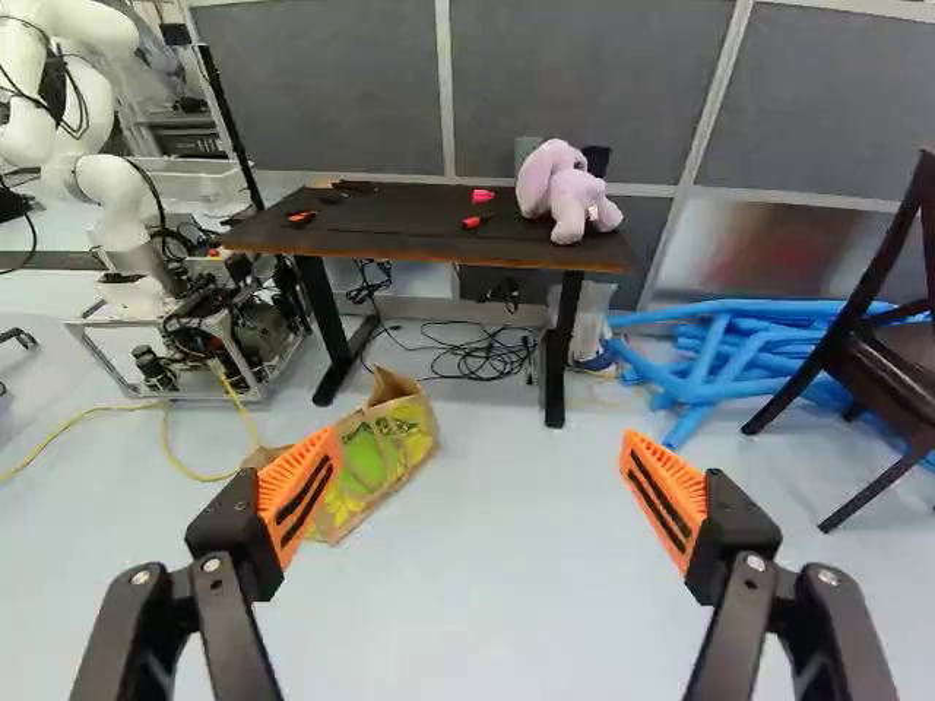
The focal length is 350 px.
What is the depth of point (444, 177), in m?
1.31
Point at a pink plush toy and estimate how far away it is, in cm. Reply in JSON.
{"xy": [552, 181], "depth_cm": 89.3}
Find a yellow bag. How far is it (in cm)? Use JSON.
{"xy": [387, 437], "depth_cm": 98.9}
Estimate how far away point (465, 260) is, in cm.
85.3
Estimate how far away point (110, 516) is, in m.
0.99
